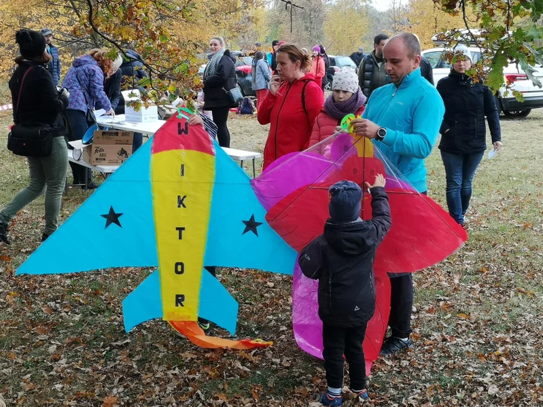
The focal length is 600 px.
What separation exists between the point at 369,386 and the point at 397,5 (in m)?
31.1

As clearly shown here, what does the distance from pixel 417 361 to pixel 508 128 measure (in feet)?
41.4

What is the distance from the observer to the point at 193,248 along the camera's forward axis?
4111mm

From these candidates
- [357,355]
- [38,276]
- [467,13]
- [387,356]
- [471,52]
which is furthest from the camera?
[467,13]

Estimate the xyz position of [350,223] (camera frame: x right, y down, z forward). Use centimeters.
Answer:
(43, 11, 330)

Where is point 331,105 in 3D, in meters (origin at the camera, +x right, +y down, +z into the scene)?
(0.45, -0.74, 4.57)

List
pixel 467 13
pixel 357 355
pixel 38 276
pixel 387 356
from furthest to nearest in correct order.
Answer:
pixel 467 13
pixel 38 276
pixel 387 356
pixel 357 355

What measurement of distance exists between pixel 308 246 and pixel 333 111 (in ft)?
4.91

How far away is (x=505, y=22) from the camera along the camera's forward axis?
10.0ft

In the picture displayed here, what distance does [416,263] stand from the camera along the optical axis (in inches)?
151

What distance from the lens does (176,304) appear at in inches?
161

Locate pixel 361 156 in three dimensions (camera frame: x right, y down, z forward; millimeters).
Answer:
(566, -294, 3775)

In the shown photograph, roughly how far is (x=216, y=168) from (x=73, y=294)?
2079 mm

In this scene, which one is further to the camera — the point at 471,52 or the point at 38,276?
the point at 471,52

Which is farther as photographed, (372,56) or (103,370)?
(372,56)

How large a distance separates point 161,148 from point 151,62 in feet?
3.20

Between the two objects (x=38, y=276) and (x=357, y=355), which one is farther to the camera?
(x=38, y=276)

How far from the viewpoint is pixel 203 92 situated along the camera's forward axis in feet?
31.3

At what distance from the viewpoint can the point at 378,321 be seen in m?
3.90

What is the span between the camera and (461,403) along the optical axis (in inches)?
149

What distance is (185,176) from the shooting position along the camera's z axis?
4102 millimetres

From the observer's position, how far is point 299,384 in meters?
3.94

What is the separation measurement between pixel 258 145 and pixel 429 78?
572 cm
